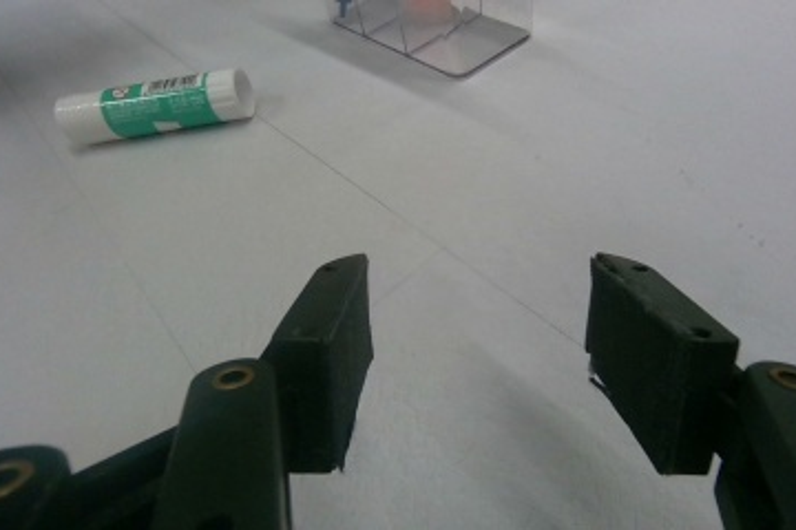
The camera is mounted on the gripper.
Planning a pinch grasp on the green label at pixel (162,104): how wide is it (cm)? approximately 2.3cm
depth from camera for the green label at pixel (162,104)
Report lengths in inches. approximately 9.5in
